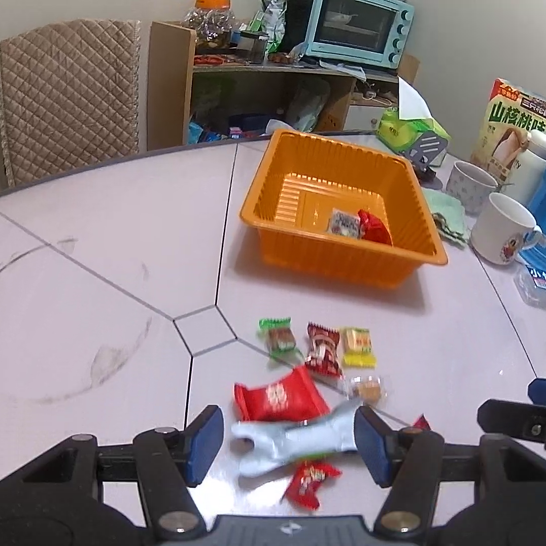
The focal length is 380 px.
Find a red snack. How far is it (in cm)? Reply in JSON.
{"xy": [289, 399], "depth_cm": 27.6}
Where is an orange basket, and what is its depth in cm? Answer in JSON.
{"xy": [306, 175], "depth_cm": 55.7}
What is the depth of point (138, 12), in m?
0.860
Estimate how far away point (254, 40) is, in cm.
86.1
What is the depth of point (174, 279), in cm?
37.3
